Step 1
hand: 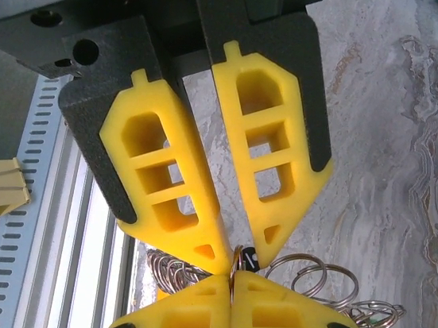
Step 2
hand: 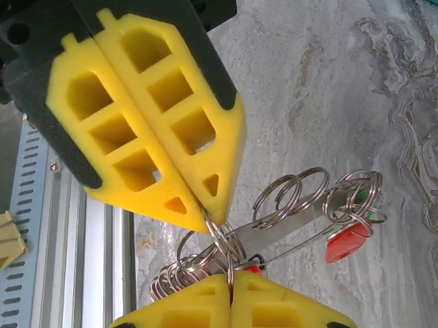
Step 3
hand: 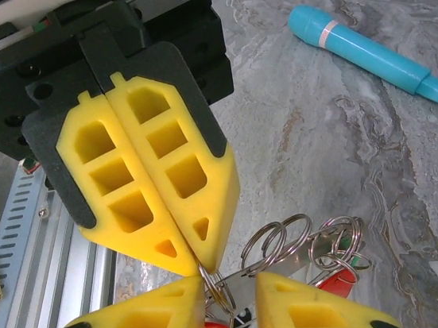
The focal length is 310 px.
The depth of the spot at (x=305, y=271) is 0.273 m.
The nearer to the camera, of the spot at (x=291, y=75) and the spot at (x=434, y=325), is the spot at (x=434, y=325).
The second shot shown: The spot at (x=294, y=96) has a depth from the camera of 0.318 m.
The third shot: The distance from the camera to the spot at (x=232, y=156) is 0.096 m.
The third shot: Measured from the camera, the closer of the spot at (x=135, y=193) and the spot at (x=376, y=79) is the spot at (x=135, y=193).
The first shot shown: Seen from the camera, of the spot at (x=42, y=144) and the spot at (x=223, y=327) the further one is the spot at (x=42, y=144).
